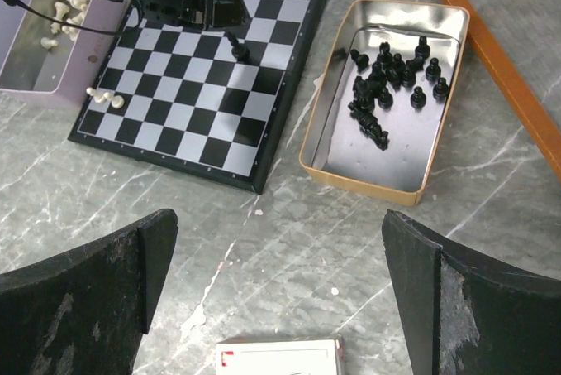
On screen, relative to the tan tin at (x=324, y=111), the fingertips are lower.
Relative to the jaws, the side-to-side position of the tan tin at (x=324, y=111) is 0.038m to the right.
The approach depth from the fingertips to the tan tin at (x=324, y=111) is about 0.212m.
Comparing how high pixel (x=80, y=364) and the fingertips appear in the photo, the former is lower.
